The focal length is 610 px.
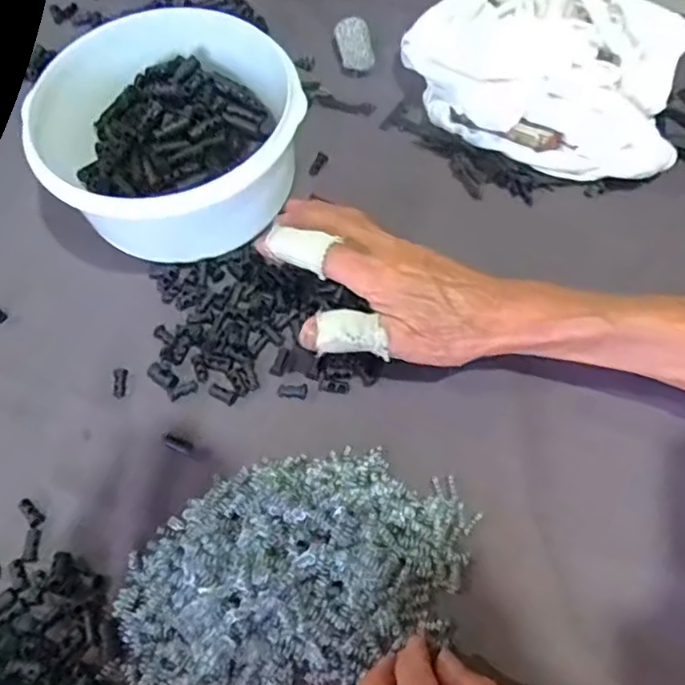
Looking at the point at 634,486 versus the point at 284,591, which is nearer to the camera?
the point at 284,591

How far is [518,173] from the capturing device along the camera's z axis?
419 mm

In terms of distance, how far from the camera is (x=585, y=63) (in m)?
0.403

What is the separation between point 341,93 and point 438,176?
0.108 m

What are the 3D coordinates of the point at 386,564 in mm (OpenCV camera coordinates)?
(22, 112, 310)

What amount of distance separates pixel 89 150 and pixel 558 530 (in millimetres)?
391

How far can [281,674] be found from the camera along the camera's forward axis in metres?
0.294

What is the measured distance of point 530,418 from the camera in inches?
13.82

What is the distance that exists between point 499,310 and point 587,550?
0.436ft

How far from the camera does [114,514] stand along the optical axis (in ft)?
1.103

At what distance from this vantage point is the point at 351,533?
0.315 m

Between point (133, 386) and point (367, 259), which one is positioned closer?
point (367, 259)

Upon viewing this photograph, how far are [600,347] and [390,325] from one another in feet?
0.358

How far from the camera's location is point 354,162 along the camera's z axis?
43.6 centimetres

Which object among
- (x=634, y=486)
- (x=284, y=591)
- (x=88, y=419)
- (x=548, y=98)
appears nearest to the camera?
(x=284, y=591)

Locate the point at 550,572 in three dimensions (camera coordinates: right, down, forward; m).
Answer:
(0.107, 0.119, 0.318)

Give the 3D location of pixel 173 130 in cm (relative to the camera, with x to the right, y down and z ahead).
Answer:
(-11.2, -14.0, 40.3)

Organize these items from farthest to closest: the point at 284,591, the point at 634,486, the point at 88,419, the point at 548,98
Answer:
the point at 548,98 → the point at 88,419 → the point at 634,486 → the point at 284,591

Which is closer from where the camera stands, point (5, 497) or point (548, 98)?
point (5, 497)

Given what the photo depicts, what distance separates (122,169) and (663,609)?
41.0 centimetres

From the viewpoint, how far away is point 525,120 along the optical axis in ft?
1.355

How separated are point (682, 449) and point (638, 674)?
117 mm

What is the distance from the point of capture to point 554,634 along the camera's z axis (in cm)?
30.5
